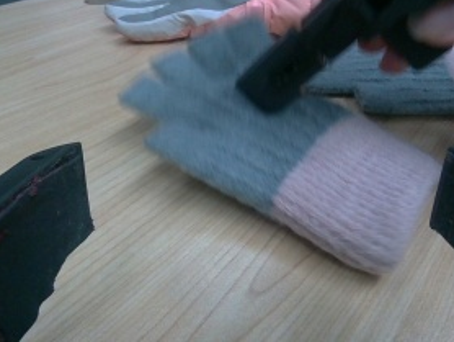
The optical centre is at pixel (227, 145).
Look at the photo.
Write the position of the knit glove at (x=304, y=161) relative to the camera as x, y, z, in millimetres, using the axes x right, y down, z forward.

[35, 7, 162]

